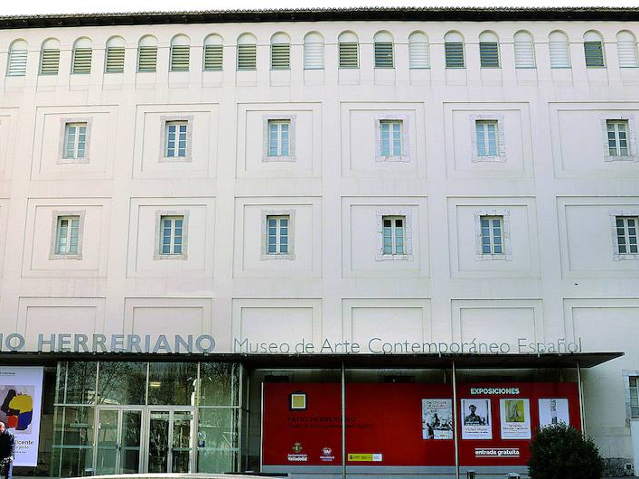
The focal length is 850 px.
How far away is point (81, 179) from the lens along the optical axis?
29888mm

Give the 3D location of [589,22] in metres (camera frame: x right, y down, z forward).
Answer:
(9.94, -8.00, 31.45)

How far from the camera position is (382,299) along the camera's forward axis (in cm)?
2853

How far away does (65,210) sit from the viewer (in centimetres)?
2965

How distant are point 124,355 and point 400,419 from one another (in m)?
8.73

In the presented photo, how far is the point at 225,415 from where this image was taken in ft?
83.9

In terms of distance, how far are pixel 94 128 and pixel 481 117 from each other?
13955 millimetres

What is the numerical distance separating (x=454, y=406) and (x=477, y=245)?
20.0 ft

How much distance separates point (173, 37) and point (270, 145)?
568 cm

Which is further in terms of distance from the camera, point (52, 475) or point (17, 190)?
point (17, 190)

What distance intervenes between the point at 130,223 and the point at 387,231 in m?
8.96

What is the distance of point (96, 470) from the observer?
2479cm

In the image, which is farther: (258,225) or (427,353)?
(258,225)

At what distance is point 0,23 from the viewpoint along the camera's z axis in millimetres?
31573

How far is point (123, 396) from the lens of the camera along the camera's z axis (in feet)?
83.9

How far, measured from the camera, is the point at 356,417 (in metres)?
26.5

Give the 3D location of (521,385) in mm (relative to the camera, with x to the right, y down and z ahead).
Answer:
(6306, 4550, 26572)

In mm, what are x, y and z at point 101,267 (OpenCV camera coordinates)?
(-7500, 981, 28903)

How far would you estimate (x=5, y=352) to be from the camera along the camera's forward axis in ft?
81.2

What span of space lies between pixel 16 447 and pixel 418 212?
1511 centimetres

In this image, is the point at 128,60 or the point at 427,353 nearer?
the point at 427,353
